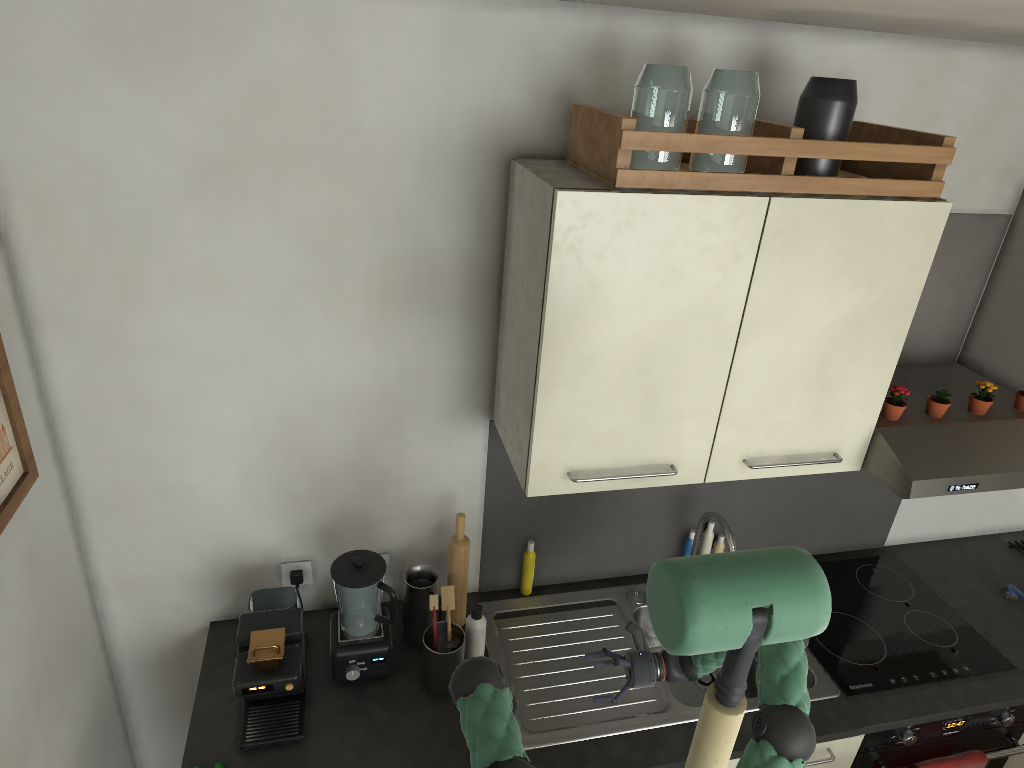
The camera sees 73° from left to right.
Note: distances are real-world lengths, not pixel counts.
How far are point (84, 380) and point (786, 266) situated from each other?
5.284 feet

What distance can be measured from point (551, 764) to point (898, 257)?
1434mm

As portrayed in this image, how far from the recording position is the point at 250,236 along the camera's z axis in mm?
1554

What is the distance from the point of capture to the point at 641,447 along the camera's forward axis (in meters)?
1.609

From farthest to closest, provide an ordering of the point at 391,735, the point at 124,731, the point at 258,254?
1. the point at 124,731
2. the point at 391,735
3. the point at 258,254

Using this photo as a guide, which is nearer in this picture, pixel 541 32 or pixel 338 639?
pixel 541 32

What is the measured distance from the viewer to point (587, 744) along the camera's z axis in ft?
5.675

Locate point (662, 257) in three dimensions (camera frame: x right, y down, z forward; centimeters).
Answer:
(30.6, -25.7, 140.4)

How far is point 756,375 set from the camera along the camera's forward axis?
159.4cm

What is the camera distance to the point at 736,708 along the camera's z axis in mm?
888

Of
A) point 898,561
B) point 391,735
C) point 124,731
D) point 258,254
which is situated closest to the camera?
point 258,254

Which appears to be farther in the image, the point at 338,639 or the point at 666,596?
the point at 338,639

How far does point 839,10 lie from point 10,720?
207.1 cm

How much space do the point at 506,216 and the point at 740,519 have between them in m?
1.321

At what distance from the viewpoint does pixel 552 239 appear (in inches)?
52.48

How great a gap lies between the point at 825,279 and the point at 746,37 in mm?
604

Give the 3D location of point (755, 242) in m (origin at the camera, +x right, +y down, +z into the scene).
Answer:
(0.507, -0.295, 1.438)

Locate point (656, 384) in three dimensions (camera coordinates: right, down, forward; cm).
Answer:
(32.2, 0.1, 154.0)

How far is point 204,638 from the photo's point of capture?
6.630ft

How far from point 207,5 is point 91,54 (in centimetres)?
24.3

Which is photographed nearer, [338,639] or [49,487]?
[49,487]

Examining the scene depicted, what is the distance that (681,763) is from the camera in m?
1.710

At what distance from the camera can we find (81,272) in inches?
59.31
